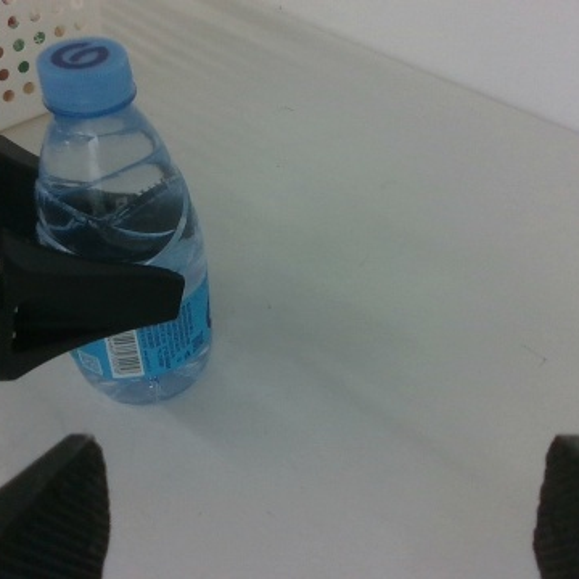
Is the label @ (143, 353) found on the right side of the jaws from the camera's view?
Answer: No.
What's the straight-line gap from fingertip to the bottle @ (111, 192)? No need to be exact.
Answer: The gap is 18 centimetres.
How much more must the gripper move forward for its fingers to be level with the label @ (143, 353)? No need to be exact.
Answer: 19 centimetres in the pointing direction.
